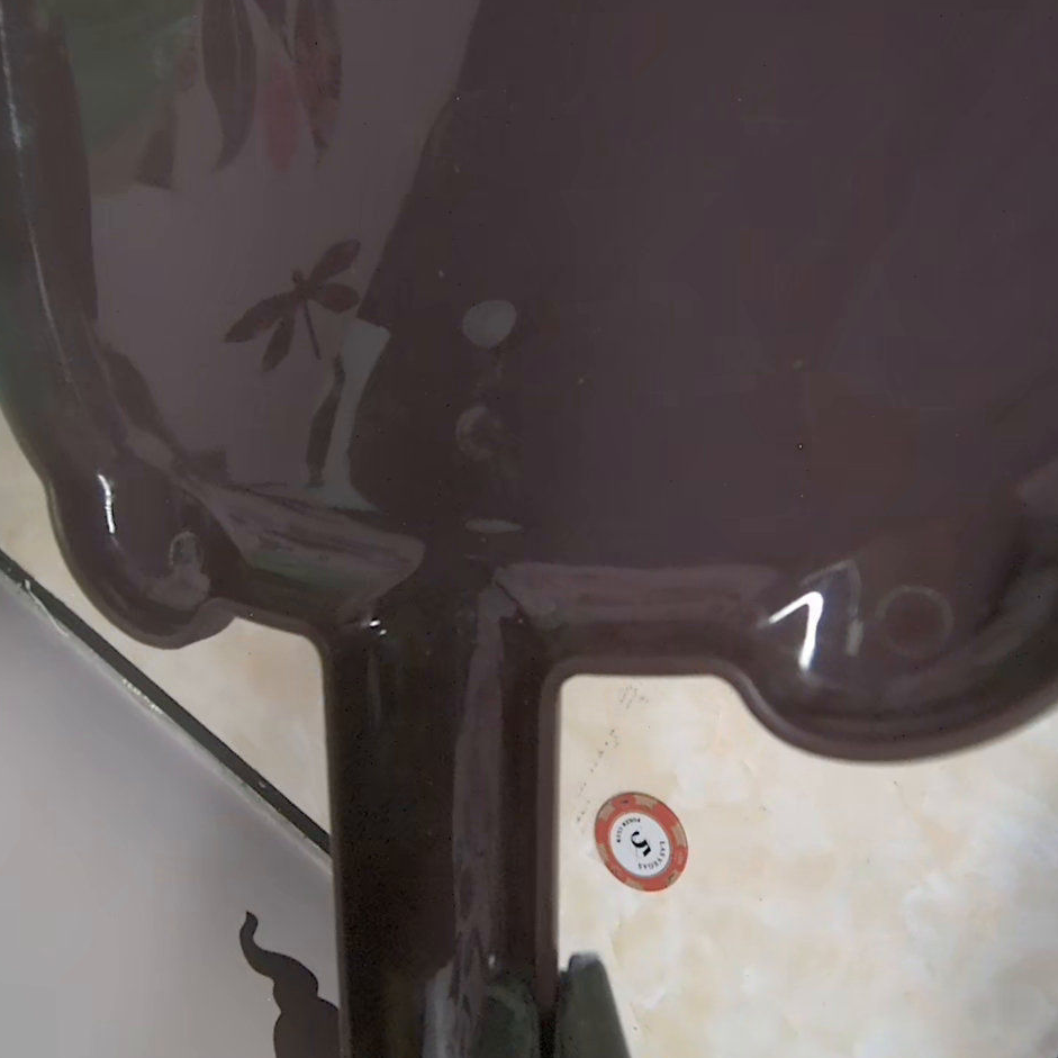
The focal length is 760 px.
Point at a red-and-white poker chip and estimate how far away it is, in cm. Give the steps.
Position in the image: (640, 837)
Endpoints: (641, 794), (641, 889)
Apparent span = 889 - 794 = 95 px
True span ≈ 4.0 cm
Depth = focal length × true span / apparent span = 760 × 4.0 / 95 = 32.0 cm
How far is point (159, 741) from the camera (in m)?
0.50
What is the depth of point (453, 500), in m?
0.10
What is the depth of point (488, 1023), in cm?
8.0
